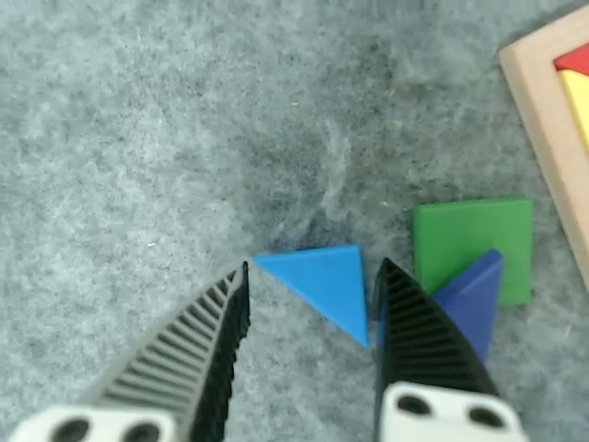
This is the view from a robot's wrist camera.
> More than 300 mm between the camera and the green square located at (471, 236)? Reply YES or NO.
NO
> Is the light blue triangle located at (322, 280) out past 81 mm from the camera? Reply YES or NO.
YES
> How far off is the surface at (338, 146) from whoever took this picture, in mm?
Its depth is about 131 mm.
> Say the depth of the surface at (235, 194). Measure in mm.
About 133 mm from the camera.
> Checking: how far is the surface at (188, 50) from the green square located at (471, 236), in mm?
About 102 mm.
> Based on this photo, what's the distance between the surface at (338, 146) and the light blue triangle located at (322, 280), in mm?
Around 42 mm, point to point.
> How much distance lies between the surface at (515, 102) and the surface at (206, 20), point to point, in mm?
The distance is about 97 mm.
